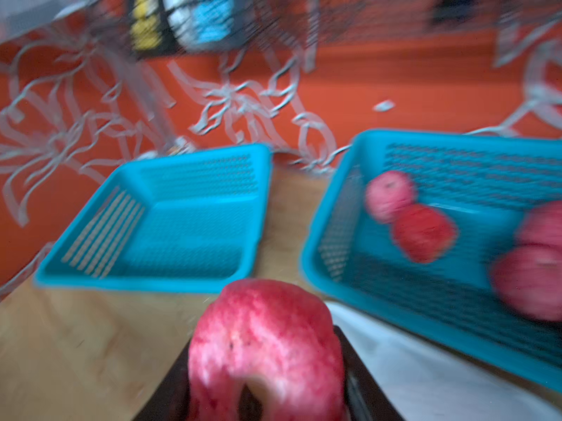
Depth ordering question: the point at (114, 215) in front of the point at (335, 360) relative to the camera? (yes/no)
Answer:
no
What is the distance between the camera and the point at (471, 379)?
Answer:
0.213 m
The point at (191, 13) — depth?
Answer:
0.254 m
